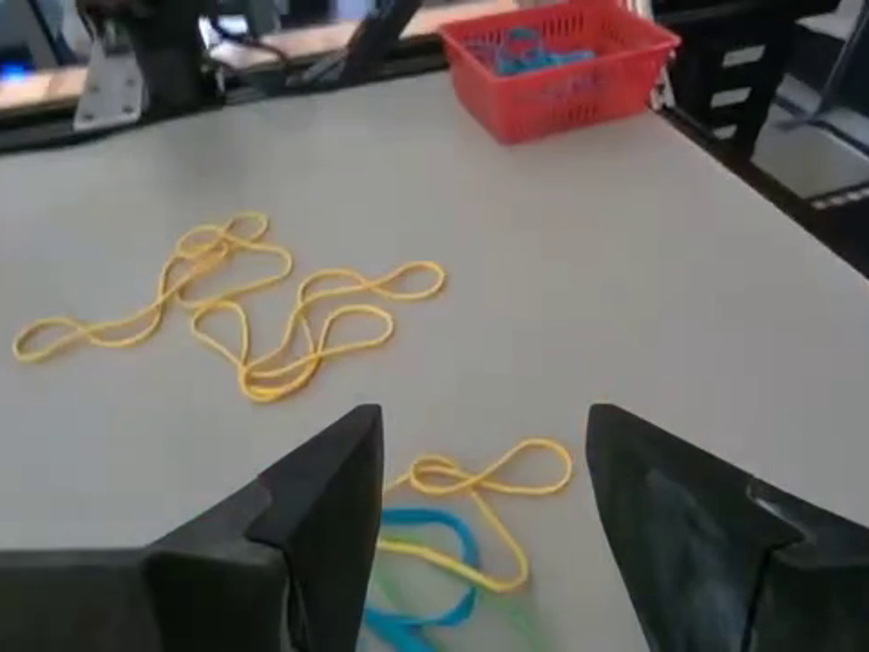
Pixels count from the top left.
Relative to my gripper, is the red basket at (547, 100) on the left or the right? right
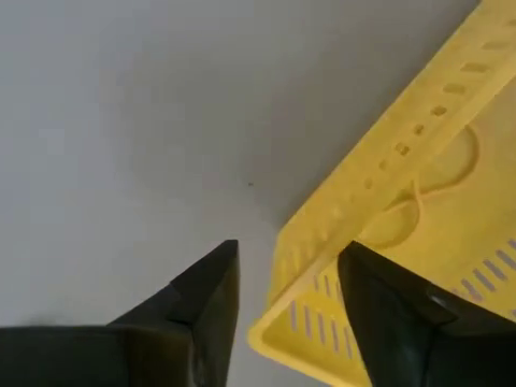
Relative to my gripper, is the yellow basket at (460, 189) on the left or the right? right
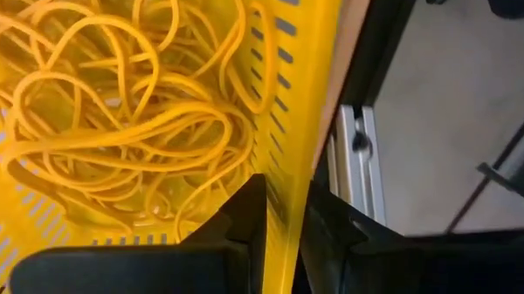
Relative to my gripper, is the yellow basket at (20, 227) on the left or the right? left
